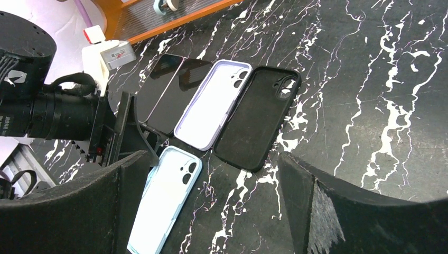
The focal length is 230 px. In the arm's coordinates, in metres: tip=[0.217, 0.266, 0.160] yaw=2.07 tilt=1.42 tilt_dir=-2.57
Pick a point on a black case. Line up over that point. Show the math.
Black case: pixel (259, 116)
Going straight down, the gripper lands at: (273, 201)
Gap right in the picture: about -0.005 m
Gap up in the picture: about 0.112 m
Picture right, in the arm's axes = (cos(yaw), sin(yaw)) = (cos(2.07), sin(2.07)) = (-0.479, 0.878)
Picture up, in the arm's axes = (-sin(yaw), cos(yaw)) = (-0.878, -0.479)
Move = gap right * picture right + gap up * picture up = -0.005 * (-0.479, 0.878) + 0.112 * (-0.878, -0.479) = (-0.096, -0.058) m
Goal = tip + move = (0.217, 0.266) + (-0.096, -0.058) = (0.121, 0.208) m
Distance to move = sqrt((-0.096)^2 + (-0.058)^2) = 0.112 m
Lined up already (within 0.02 m)? 0.112 >= 0.02, so no
